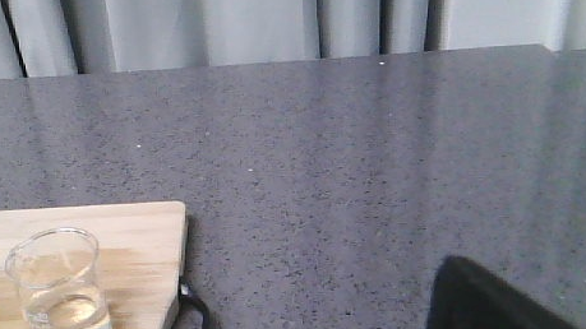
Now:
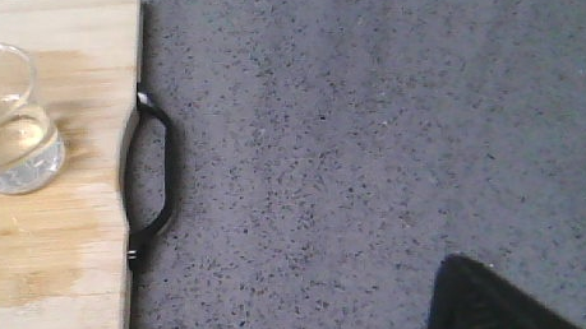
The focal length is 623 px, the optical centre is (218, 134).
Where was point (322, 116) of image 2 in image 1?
[347, 312]
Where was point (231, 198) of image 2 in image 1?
out of view
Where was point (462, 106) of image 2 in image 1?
hidden
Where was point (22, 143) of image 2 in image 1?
[77, 318]
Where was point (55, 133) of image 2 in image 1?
[106, 314]
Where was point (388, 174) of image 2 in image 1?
out of view
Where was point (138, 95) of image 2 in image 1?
[180, 286]
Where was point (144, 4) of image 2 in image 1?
[189, 216]
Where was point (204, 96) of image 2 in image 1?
[239, 291]
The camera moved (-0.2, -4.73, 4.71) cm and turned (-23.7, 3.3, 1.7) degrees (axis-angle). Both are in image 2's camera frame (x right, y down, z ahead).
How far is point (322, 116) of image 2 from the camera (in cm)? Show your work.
Same point in image 1: (347, 312)
Lens distortion: small
Without the rotation = (347, 312) rotated by (23.7, -3.3, -1.7) degrees = (308, 45)
Shift in y = 45 - 116 = -71 px
Pixels from centre = 45 - 134 = -89 px
Depth = (focal length * move down - pixels from centre * move ahead) / shift = (623 * (-4.73) - (-89) * 4.71) / (-71) = (-2946.79 - (-419.19)) / (-71) = -2527.6 / (-71) = 35.6 cm
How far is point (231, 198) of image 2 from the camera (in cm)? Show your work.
Same point in image 1: out of view, so can't triangulate
Depth: about 32.3 cm
